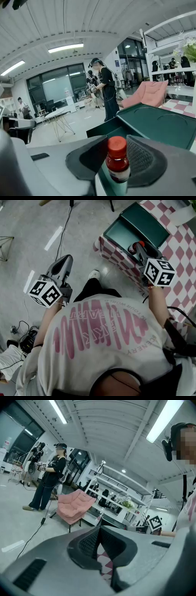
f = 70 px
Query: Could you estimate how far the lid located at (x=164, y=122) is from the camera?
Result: Looks like 0.12 m.
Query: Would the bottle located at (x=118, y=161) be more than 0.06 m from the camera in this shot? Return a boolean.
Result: True
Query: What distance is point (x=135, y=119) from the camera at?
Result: The depth is 0.19 m.
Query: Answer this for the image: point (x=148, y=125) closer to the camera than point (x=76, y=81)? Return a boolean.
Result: True
